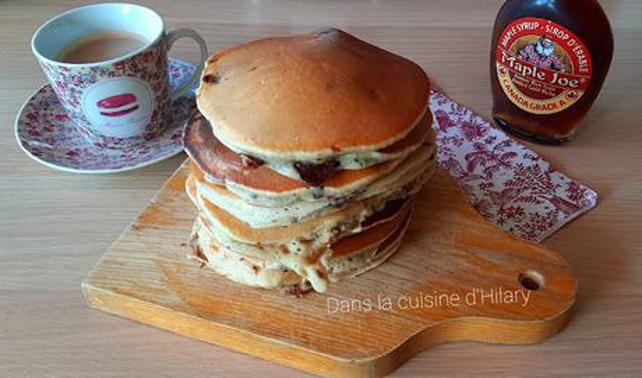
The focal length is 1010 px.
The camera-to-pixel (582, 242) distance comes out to 62.4 cm.
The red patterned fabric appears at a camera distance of 67.6 cm.
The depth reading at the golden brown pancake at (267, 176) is 53.8 cm.
